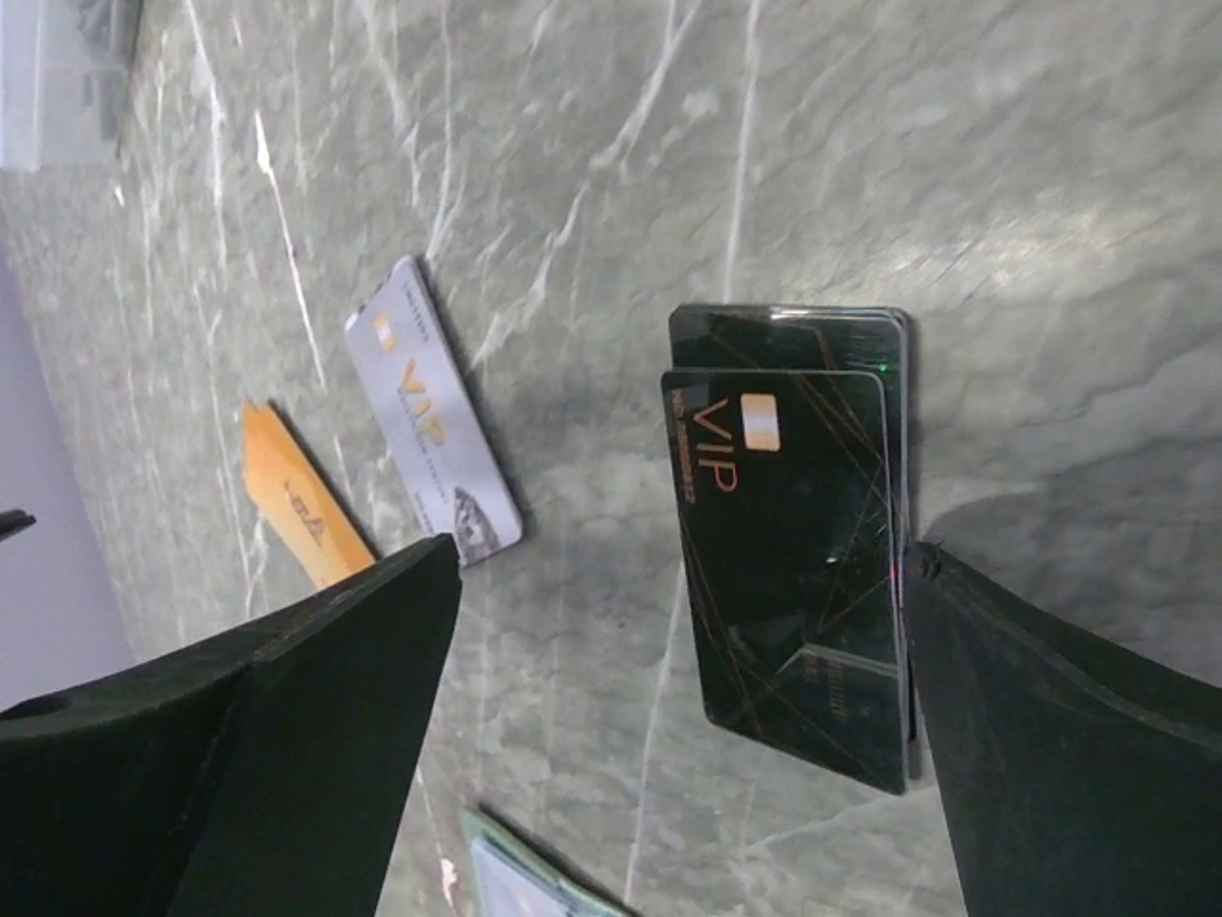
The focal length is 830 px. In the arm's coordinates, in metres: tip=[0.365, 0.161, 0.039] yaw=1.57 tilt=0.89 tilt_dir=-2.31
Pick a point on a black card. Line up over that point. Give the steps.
Black card: at (779, 459)
Going straight down, the gripper lands at: (773, 514)
Gap right in the image ≈ 0.001 m
Gap up in the image ≈ 0.012 m
Image right, in the arm's axes = (cos(yaw), sin(yaw)) = (cos(1.57), sin(1.57)) = (0.001, 1.000)
Image up, in the arm's axes = (-sin(yaw), cos(yaw)) = (-1.000, 0.001)
Move = gap right × image right + gap up × image up = 0.001 × (0.001, 1.000) + 0.012 × (-1.000, 0.001) = (-0.012, 0.001) m
Goal = tip + move = (0.365, 0.161) + (-0.012, 0.001) = (0.353, 0.162) m
Distance to move = √((-0.012)² + 0.001²) = 0.012 m
Lined up already (within 0.02 m)? 0.012 < 0.02, so yes
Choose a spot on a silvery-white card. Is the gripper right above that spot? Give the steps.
Silvery-white card: at (453, 482)
Going straight down, the gripper lands at: (773, 514)
Gap right in the image ≈ -0.118 m
Gap up in the image ≈ -0.021 m, after correcting for the viewing angle (in raw pixels, the point is above the landing spot)
Image right, in the arm's axes = (cos(yaw), sin(yaw)) = (cos(1.57), sin(1.57)) = (0.001, 1.000)
Image up, in the arm's axes = (-sin(yaw), cos(yaw)) = (-1.000, 0.001)
Move = gap right × image right + gap up × image up = -0.118 × (0.001, 1.000) + (-0.021) × (-1.000, 0.001) = (0.021, -0.118) m
Goal = tip + move = (0.365, 0.161) + (0.021, -0.118) = (0.386, 0.043) m
Distance to move = √(0.021² + (-0.118)²) = 0.120 m
Lined up (within 0.02 m)? 0.120 ≥ 0.02, so no
